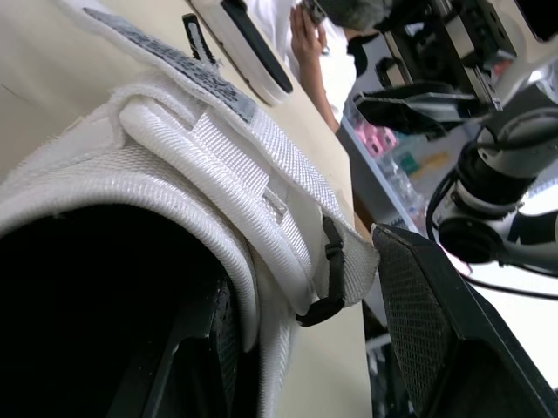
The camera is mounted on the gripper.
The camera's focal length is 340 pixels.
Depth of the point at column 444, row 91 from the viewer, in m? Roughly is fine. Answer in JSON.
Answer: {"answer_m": 0.16}
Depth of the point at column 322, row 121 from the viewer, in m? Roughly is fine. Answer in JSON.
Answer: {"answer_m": 0.72}
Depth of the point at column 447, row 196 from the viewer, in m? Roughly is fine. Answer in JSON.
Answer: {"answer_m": 0.34}
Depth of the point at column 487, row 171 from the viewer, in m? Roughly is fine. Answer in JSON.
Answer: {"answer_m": 0.29}
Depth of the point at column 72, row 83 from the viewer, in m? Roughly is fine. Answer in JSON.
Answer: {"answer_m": 0.16}
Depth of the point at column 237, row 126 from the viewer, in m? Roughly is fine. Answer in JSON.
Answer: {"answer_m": 0.08}
